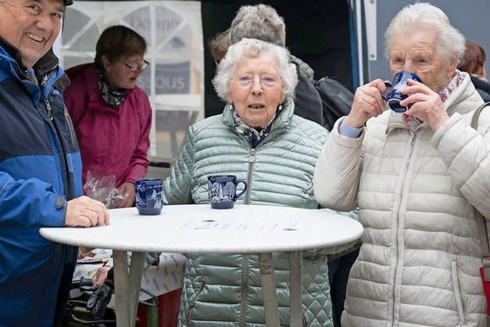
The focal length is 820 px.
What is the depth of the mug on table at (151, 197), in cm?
258.8
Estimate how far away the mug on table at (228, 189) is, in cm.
271.7
